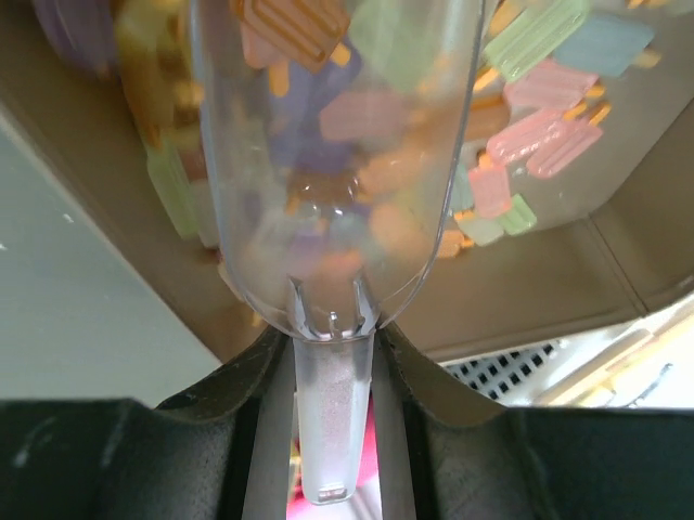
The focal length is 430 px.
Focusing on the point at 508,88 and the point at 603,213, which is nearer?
the point at 508,88

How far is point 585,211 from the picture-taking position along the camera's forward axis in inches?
8.11

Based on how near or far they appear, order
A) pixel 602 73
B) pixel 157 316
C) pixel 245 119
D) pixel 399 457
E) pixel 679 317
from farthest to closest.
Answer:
pixel 679 317 > pixel 157 316 > pixel 602 73 > pixel 245 119 > pixel 399 457

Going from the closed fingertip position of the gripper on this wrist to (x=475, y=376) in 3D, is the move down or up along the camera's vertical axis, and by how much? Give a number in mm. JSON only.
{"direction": "down", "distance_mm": 61}

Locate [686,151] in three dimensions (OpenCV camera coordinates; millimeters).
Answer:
(132, -44, 163)

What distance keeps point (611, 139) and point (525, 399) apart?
169 mm

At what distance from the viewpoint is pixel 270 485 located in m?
0.087

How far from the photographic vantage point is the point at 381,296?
0.394ft

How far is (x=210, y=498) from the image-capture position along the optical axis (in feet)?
0.188

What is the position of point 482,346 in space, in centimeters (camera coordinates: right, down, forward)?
(6.1, 3.7, 19.2)

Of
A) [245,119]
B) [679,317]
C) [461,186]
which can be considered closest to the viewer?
[245,119]

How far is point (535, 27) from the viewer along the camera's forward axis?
0.375 ft

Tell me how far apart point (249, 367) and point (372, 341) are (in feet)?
0.136

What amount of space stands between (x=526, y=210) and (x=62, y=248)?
184mm

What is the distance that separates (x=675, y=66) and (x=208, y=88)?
0.149m

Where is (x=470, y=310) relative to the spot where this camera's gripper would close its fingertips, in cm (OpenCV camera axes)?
(6.2, 0.2, 5.0)

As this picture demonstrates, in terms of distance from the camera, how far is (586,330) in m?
0.188

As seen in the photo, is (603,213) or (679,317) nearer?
(603,213)

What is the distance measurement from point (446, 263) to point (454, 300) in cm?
1.9

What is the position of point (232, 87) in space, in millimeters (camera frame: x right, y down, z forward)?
(-28, -43, 103)

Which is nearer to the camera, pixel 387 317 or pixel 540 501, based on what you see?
pixel 540 501

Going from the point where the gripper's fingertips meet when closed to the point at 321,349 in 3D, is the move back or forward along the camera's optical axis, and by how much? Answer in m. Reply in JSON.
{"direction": "back", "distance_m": 0.032}

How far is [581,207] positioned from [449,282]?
0.072m

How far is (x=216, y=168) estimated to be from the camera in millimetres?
116

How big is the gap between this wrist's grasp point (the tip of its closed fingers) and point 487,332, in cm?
8.3

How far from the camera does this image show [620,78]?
139 mm

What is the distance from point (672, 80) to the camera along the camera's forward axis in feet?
0.477
